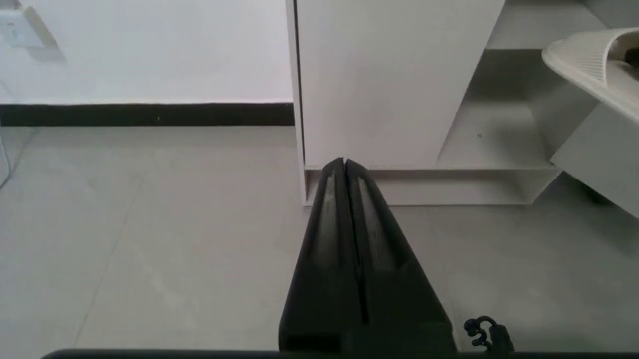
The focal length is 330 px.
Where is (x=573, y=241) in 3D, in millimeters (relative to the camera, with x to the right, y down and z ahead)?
(448, 100, 550)

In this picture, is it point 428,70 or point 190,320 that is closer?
point 428,70

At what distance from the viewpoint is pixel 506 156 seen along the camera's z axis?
0.498 metres

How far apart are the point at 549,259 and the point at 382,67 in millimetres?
441

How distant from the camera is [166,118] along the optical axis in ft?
2.245

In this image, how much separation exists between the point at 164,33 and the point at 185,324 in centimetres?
47.9

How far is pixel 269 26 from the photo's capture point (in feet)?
1.797

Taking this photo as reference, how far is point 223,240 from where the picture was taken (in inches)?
21.73

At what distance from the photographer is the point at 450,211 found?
0.586 meters

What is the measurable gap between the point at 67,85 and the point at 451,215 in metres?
0.775

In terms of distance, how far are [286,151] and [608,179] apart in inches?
20.44

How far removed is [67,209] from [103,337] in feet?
0.847

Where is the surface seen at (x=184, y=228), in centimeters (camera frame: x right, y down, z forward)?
(-22.8, 7.8, 56.4)

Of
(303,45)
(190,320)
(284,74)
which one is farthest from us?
(284,74)

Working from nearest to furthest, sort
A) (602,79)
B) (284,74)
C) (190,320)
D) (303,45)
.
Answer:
(602,79)
(303,45)
(190,320)
(284,74)

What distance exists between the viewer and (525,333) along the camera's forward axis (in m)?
0.464

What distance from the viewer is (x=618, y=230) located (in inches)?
22.11

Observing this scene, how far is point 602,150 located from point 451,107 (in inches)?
8.48

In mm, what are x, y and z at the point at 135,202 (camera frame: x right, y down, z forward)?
(-330, 35, 594)

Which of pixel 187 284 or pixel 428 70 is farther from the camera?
pixel 187 284

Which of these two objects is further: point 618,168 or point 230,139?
point 230,139

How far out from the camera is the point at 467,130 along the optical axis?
528 mm

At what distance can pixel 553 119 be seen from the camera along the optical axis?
485 mm
